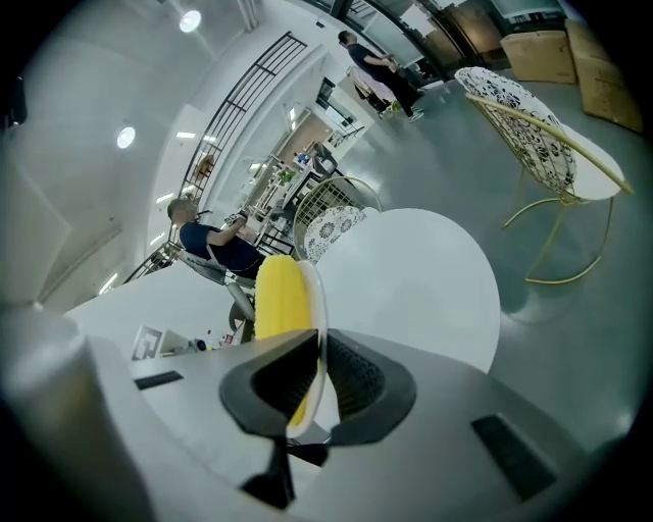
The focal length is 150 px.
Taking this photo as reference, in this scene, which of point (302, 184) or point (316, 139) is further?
point (316, 139)

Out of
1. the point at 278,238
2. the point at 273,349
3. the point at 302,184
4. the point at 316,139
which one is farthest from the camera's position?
the point at 316,139

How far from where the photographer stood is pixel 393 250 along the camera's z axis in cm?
30.6

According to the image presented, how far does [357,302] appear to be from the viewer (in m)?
0.32

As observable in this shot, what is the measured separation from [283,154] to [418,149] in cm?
472.4

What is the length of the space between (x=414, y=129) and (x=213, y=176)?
4.89 metres

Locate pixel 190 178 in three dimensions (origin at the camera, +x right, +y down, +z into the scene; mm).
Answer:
(-4135, -2427, 3509)

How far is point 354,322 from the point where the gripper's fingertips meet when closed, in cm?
21.9

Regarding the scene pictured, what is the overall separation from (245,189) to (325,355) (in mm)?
5120

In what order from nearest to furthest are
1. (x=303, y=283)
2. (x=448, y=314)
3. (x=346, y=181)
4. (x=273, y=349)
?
(x=273, y=349)
(x=303, y=283)
(x=448, y=314)
(x=346, y=181)

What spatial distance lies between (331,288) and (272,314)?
299mm

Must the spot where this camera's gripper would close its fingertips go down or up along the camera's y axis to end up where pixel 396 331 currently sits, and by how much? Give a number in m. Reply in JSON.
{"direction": "down", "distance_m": 0.066}

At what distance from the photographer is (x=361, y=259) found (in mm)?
372

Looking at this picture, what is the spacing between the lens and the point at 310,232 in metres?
0.93

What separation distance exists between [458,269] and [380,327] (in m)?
0.16

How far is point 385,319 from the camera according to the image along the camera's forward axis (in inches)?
9.80

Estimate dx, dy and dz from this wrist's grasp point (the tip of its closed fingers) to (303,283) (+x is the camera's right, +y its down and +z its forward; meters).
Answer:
(-0.012, -0.030, 0.027)

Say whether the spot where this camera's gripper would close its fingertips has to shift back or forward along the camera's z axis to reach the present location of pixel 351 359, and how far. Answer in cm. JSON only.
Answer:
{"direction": "back", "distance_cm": 2.9}

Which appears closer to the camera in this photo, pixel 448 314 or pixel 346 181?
pixel 448 314

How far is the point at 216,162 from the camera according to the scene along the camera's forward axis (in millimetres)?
3377

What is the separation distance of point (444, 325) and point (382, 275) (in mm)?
152

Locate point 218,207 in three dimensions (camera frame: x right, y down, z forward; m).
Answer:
(-3.295, -1.568, 4.099)

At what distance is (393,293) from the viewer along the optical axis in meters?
0.26

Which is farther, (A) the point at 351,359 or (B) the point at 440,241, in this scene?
(B) the point at 440,241

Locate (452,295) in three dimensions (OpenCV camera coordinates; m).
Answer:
(0.176, 0.052, 0.176)

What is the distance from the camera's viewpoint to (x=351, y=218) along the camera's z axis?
32.46 inches

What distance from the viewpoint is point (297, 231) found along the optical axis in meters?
0.98
